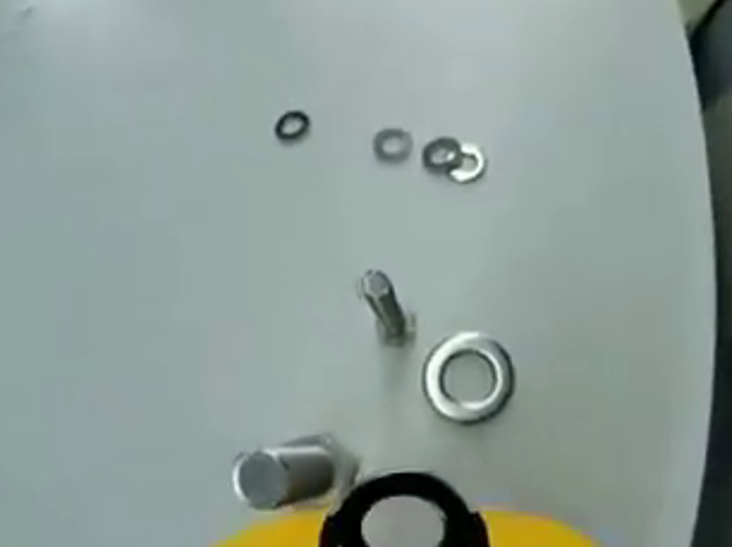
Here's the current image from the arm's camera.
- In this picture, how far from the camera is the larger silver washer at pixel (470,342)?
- about 20.8 centimeters
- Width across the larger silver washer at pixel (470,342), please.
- about 3.6 centimeters
